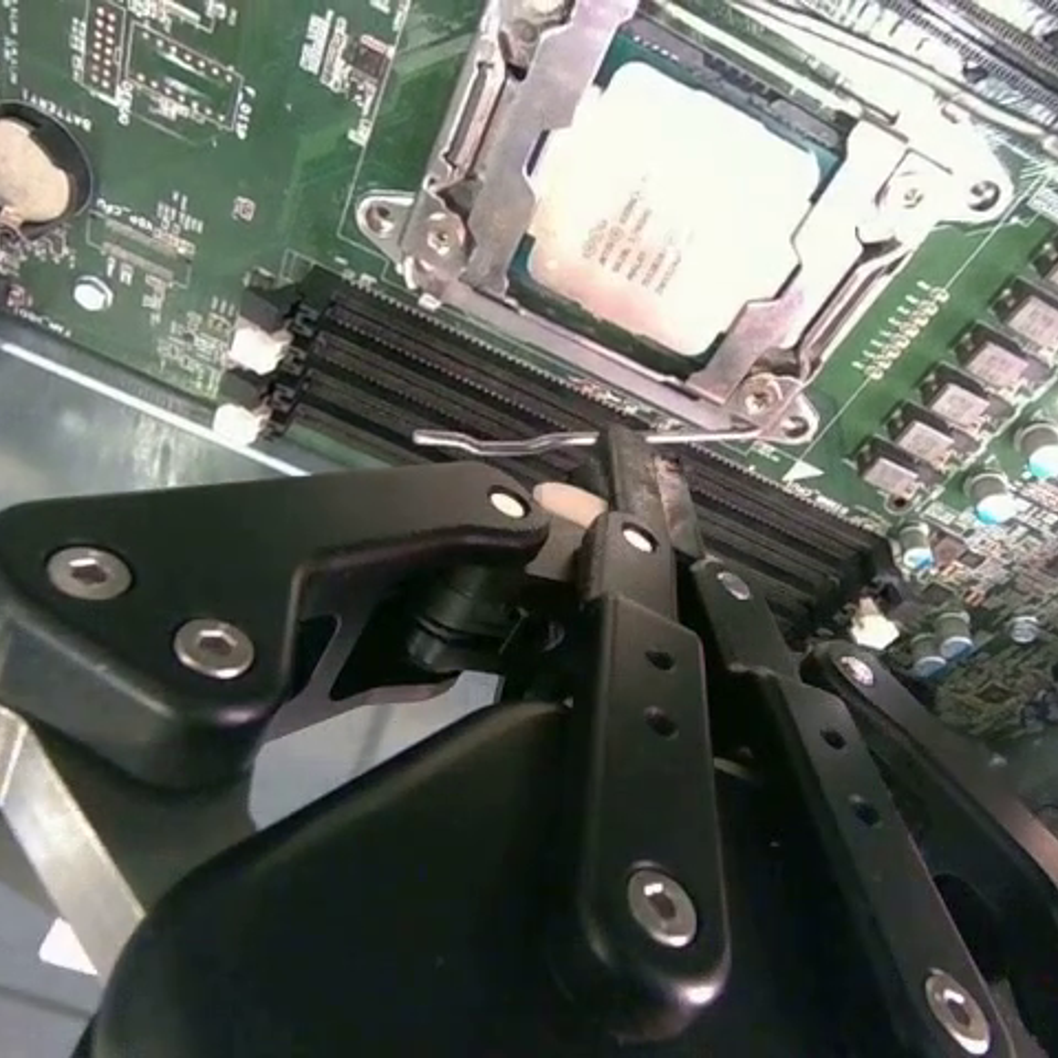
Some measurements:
I'd like to know the width of the socketed cpu. I need it in cm. Use a full sentence.
Answer:
The real width of the socketed cpu is roughly 5.0 cm.
In this picture, how far from the camera is the socketed cpu? I need it in cm. Use a full sentence.
Answer:
The socketed cpu appears at a camera distance of 15.3 cm.
